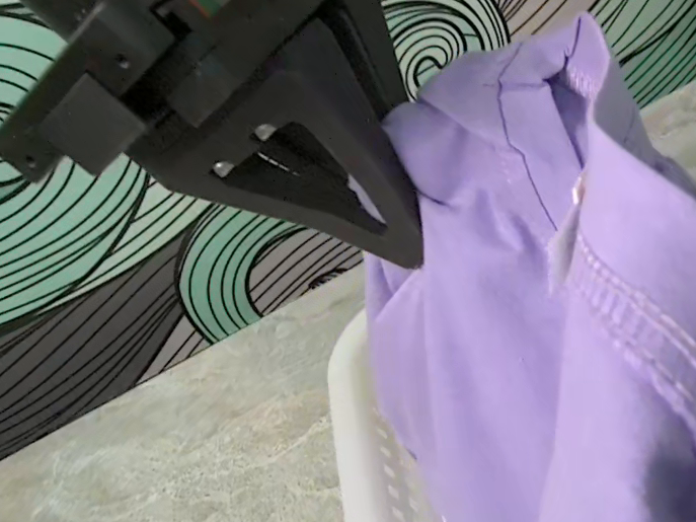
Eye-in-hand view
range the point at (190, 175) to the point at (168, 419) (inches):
14
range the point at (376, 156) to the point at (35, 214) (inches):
17
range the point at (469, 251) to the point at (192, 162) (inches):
3
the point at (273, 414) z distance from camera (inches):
19
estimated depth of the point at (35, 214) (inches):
23
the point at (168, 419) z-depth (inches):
21
